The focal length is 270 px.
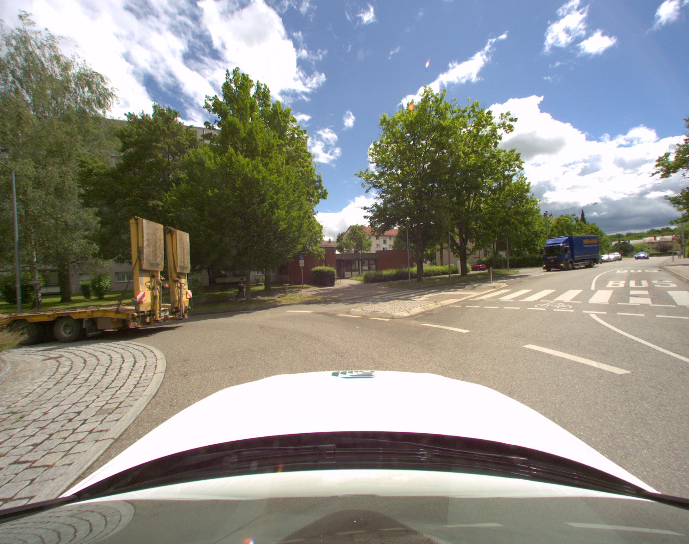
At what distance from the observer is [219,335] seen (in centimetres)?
750

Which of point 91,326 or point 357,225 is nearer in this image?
point 91,326

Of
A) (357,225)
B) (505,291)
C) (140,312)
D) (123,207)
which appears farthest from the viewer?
(357,225)

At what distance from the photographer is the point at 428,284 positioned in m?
21.6

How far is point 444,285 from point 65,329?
2080 cm

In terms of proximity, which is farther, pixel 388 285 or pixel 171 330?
pixel 388 285

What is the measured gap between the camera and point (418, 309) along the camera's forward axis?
994 centimetres

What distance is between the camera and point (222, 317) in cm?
1215

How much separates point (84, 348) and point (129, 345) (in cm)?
106

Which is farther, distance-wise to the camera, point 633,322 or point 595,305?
point 595,305

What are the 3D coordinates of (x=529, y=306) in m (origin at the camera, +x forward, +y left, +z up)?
(8.97, -6.32, -1.16)

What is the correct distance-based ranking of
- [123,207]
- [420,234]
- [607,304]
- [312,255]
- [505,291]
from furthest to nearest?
[312,255] > [420,234] > [123,207] > [505,291] > [607,304]

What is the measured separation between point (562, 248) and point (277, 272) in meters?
38.0

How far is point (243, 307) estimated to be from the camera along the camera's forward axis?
47.5ft

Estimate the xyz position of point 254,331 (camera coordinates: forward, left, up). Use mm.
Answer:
(7913, 2643, -1715)

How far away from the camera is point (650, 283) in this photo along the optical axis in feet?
42.0

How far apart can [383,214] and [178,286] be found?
16125 mm

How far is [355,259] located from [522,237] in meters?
30.7

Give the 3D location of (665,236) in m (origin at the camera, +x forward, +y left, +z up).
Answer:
(36.76, -45.43, 5.05)

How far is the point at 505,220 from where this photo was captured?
2606 cm

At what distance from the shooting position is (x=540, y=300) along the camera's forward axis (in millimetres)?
10129

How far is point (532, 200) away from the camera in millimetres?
26783

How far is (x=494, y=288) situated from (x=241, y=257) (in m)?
15.1
